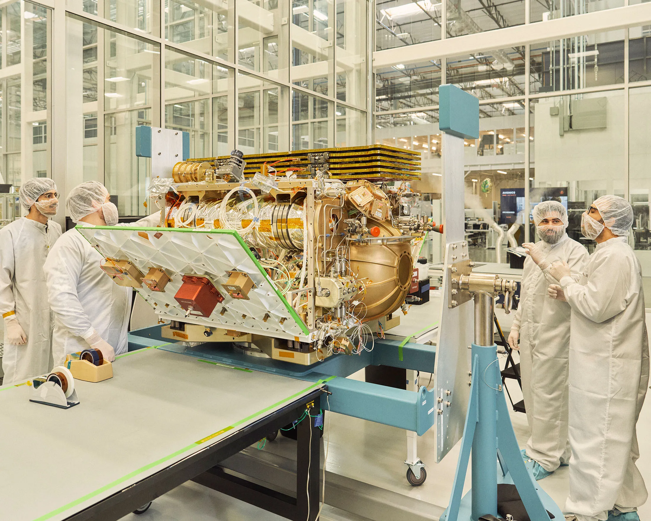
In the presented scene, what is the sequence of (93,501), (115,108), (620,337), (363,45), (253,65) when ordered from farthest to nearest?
1. (363,45)
2. (253,65)
3. (115,108)
4. (620,337)
5. (93,501)

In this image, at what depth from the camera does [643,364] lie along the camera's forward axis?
241 cm

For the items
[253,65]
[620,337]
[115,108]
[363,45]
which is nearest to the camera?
[620,337]

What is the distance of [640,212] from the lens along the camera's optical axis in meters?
6.44

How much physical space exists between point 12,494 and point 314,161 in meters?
1.68

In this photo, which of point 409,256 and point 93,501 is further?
point 409,256

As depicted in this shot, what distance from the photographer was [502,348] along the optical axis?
5.38 m

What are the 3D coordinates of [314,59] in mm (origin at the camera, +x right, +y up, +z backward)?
(-145, 2766, -7090)

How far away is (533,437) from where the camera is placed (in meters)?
2.98

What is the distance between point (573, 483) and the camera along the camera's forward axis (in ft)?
7.82

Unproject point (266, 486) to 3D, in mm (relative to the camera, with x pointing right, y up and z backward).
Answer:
(-320, -1217, -2775)

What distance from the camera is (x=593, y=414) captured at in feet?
7.65

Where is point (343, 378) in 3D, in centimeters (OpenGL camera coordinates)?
(7, -48, -209)

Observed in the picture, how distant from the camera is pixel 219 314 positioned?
2.18m

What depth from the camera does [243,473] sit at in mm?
2678

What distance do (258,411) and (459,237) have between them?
3.08 ft

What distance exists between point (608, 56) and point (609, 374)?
5857mm

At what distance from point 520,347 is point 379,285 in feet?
4.19

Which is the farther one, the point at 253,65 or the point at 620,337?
the point at 253,65

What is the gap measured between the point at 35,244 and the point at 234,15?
12.6ft

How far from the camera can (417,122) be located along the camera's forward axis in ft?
26.9

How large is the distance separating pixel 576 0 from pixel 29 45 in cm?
640

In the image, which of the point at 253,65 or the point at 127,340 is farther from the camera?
the point at 253,65
